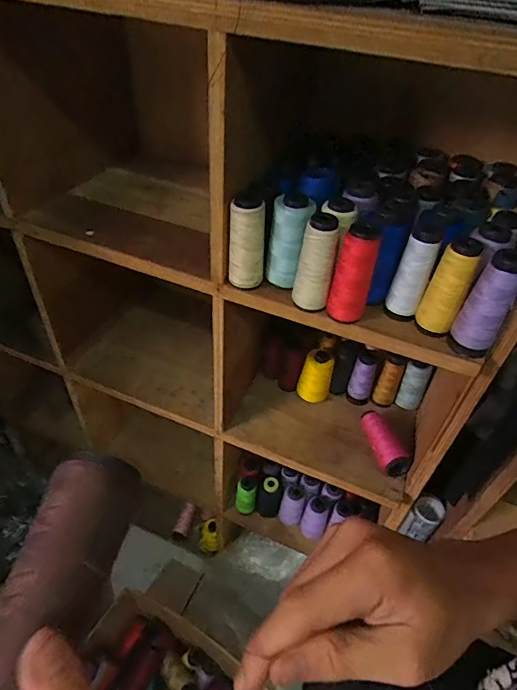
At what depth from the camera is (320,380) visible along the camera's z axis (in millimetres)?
779

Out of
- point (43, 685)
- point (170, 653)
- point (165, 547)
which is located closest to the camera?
point (43, 685)

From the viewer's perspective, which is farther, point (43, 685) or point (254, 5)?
point (254, 5)

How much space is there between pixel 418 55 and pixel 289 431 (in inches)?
23.52

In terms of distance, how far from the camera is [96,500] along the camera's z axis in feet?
0.711

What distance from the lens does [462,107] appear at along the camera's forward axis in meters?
0.523

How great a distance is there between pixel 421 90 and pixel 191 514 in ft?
3.631

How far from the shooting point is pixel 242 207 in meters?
0.475

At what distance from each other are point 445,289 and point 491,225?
0.288 feet

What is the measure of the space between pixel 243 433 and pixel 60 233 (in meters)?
0.436

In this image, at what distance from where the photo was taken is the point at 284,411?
0.818 m

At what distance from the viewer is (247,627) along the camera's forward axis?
1.154 meters

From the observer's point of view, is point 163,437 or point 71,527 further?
point 163,437

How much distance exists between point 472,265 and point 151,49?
0.611 m

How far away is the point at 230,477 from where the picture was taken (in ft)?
3.136

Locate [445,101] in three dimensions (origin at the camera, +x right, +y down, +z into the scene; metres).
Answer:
(0.224, -0.291, 0.517)

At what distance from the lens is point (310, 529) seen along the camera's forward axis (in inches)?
36.33

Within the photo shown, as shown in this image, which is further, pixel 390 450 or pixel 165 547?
pixel 165 547

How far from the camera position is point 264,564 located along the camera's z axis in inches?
40.00

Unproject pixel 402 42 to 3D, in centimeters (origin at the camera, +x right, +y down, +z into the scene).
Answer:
(10.7, -22.5, 32.1)

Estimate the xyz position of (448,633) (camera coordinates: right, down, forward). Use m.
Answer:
(0.088, 0.134, 0.200)

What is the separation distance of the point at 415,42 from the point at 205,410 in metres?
0.628

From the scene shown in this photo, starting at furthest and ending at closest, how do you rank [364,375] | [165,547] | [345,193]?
1. [165,547]
2. [364,375]
3. [345,193]
